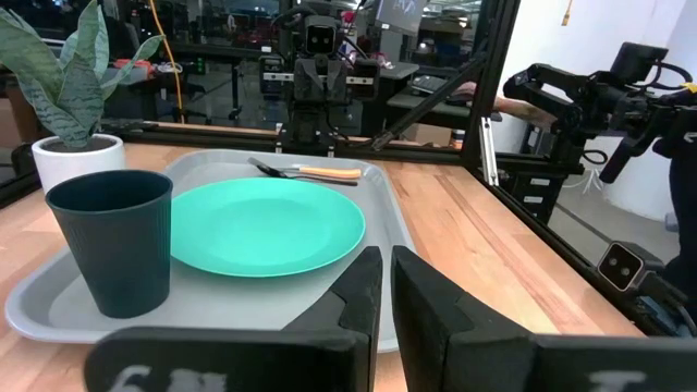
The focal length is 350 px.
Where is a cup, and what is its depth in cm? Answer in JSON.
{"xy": [112, 216], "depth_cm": 24.3}
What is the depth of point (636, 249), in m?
0.383
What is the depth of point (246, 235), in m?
0.430
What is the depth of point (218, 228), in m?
0.436
